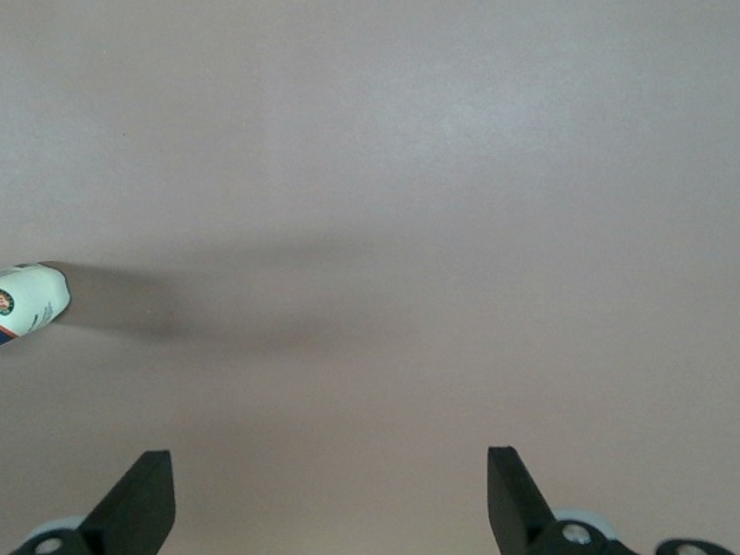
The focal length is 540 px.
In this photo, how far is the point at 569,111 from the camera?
1.868 ft

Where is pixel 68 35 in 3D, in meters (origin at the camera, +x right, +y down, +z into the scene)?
(-0.325, -0.261, 0.560)

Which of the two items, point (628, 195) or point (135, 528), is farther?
point (628, 195)

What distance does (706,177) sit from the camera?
0.582 m

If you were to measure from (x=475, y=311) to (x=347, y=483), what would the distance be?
10.45 inches

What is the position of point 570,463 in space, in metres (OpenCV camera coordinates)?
(0.243, 0.225, 0.652)

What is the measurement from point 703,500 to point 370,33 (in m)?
0.678

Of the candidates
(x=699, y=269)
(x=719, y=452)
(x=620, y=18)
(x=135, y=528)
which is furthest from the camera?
(x=719, y=452)

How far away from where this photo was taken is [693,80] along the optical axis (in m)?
0.562

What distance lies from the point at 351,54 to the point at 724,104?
404 mm

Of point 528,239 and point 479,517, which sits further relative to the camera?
point 479,517

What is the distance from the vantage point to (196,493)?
0.667m

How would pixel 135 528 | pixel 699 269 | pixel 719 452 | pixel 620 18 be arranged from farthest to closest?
1. pixel 719 452
2. pixel 699 269
3. pixel 620 18
4. pixel 135 528

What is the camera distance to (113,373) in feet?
2.090

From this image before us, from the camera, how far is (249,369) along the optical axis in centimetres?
63.4

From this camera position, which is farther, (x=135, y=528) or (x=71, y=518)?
(x=71, y=518)

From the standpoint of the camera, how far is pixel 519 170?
1.913 ft

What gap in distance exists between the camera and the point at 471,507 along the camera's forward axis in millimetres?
665

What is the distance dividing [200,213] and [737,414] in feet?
2.202

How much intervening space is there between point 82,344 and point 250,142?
0.314m

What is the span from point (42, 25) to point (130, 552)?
0.622m

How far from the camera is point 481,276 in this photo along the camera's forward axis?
0.607 meters

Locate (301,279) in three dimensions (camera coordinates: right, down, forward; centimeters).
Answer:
(-7.8, 0.2, 61.1)
